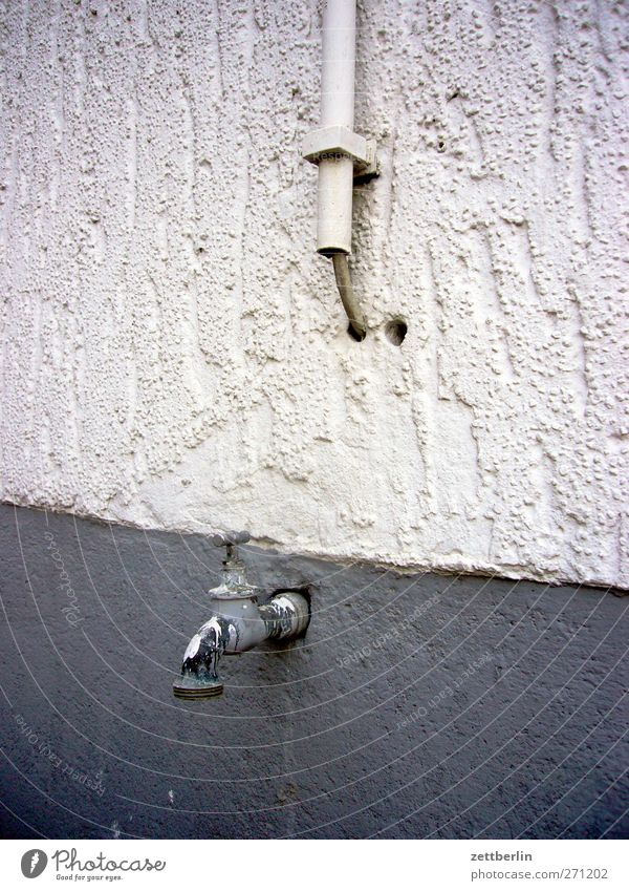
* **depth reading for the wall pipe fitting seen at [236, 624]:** 87 centimetres
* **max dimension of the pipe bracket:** 5 centimetres
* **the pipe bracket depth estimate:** 86 centimetres
